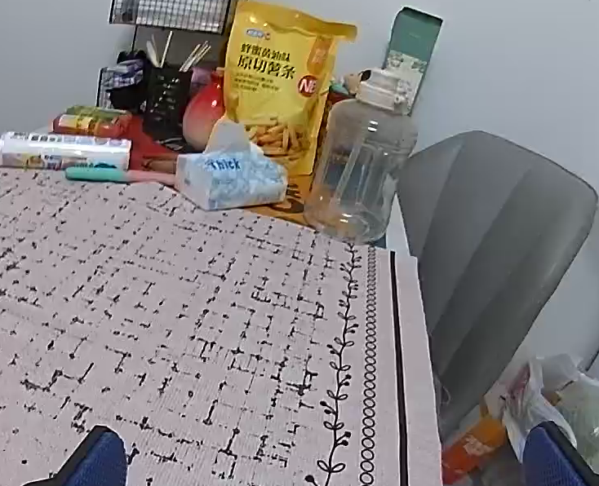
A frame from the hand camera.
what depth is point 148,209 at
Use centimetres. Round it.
Around 62 centimetres
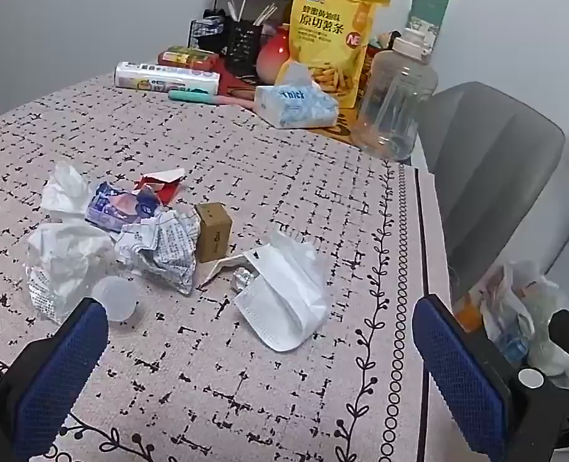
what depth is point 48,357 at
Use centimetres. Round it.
Around 8 centimetres
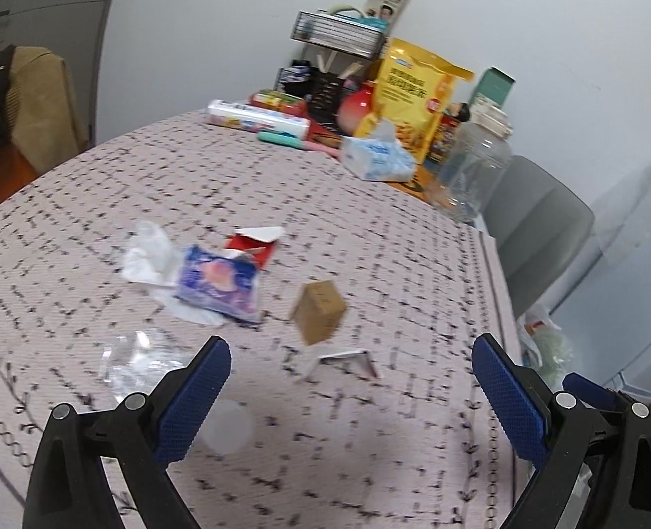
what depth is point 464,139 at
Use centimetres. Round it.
Around 47 centimetres
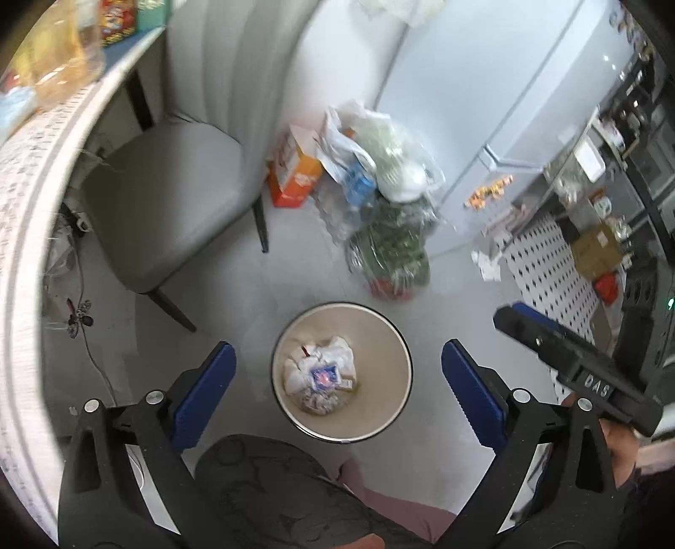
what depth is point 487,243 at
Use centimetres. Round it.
Around 121 centimetres
